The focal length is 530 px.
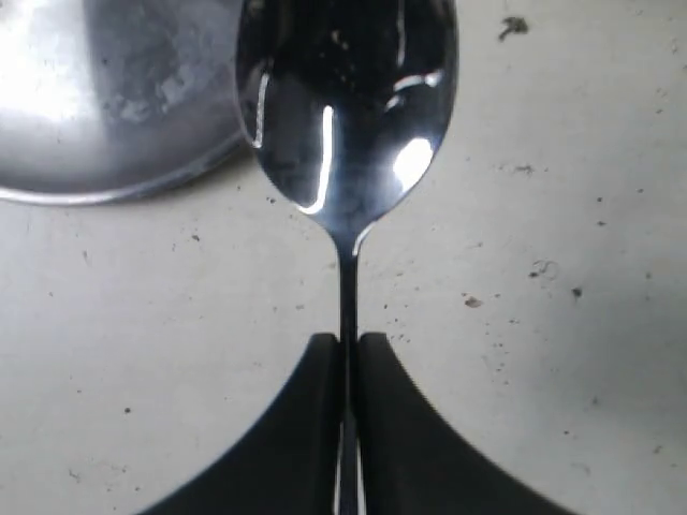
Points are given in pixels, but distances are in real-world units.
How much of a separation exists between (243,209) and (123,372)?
8.0 centimetres

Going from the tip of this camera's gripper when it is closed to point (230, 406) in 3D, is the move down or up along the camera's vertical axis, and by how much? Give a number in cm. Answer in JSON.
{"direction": "down", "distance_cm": 3.8}

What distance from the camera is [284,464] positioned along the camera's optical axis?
69 mm

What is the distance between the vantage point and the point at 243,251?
0.691 ft

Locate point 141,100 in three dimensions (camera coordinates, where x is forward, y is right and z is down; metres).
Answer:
(0.205, -0.078, -0.051)

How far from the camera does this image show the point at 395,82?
0.098m

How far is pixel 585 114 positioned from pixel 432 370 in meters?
0.119

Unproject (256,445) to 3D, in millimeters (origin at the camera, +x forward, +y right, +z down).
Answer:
(74, -12, 29)

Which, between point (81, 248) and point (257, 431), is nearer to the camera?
point (257, 431)

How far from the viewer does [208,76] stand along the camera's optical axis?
0.669 ft

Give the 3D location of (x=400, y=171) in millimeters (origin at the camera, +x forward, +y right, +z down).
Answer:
(103, 11, -12)

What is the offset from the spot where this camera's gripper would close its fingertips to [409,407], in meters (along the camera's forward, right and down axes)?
(-0.035, 0.009, -0.004)

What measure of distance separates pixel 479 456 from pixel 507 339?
15.2 centimetres

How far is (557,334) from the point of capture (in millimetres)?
216

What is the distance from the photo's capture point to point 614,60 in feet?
0.690

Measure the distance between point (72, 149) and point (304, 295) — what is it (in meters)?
0.105

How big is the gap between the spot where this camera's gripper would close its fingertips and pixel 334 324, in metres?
0.093

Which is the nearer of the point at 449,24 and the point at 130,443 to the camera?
the point at 449,24

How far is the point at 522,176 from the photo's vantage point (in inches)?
8.34

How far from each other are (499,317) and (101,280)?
0.159 m

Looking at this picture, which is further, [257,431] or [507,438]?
[507,438]

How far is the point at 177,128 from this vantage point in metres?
0.204

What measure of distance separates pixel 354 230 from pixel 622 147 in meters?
0.155

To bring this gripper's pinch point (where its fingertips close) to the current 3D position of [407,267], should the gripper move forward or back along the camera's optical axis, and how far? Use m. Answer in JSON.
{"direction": "forward", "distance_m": 0.093}

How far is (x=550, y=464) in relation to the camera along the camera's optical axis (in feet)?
0.715
